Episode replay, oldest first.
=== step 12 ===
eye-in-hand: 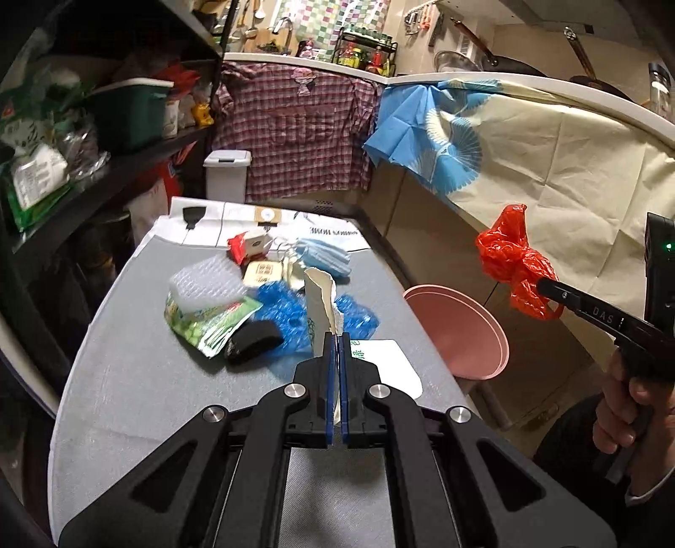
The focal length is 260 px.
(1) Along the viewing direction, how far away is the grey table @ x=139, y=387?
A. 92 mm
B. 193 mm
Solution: B. 193 mm
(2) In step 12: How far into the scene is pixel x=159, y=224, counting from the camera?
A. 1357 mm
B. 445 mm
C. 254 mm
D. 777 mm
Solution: B. 445 mm
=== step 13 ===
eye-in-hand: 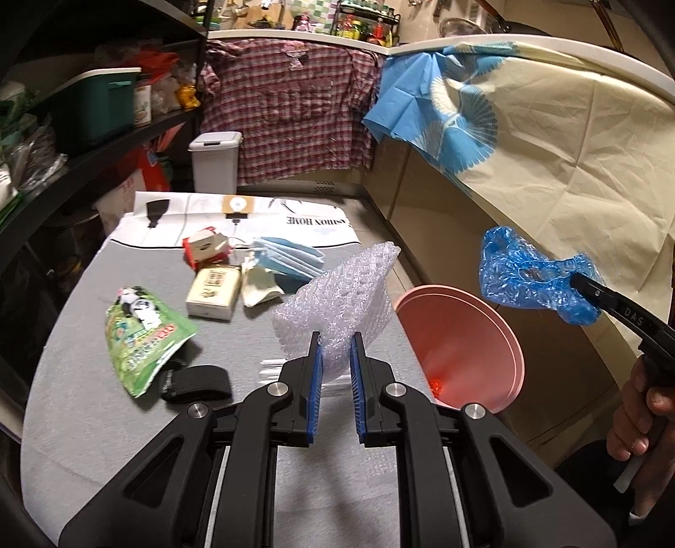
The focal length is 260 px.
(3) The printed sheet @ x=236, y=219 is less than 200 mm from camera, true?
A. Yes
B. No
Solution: B. No
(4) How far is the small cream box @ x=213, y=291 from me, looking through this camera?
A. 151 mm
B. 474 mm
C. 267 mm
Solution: C. 267 mm
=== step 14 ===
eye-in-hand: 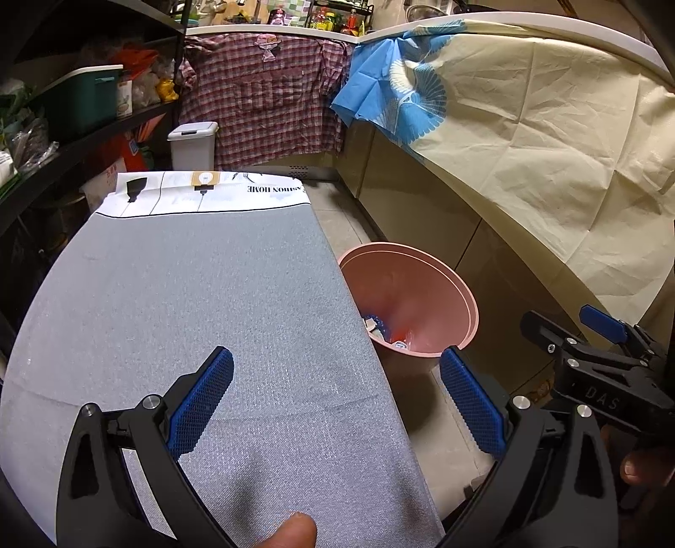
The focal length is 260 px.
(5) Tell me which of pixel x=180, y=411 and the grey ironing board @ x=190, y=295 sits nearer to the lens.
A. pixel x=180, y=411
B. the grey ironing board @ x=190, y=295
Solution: A. pixel x=180, y=411
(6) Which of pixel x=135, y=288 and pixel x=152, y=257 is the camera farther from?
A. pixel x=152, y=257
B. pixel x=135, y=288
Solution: A. pixel x=152, y=257
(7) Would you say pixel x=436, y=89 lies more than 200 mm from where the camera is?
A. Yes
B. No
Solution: A. Yes
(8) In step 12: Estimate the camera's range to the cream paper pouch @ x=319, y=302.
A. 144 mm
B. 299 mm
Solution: A. 144 mm
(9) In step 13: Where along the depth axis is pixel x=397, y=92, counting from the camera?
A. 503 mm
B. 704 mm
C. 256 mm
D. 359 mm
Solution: B. 704 mm
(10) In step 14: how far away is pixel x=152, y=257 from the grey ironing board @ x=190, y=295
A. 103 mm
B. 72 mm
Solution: A. 103 mm
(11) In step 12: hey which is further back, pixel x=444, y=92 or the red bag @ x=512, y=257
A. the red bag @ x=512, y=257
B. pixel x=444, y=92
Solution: B. pixel x=444, y=92
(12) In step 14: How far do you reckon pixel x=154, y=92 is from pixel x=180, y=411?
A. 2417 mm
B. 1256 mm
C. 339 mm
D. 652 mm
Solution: B. 1256 mm
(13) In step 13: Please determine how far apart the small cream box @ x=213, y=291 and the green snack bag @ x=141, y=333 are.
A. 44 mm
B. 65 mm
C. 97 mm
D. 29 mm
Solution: C. 97 mm
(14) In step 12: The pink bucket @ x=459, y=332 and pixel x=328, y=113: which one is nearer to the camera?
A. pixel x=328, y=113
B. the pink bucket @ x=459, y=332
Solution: B. the pink bucket @ x=459, y=332
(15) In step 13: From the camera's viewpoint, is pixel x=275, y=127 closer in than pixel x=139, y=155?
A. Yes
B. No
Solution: B. No
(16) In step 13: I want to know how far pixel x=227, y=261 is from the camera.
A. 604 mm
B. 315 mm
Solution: B. 315 mm
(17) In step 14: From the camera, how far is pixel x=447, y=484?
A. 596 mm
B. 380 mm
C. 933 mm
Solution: B. 380 mm
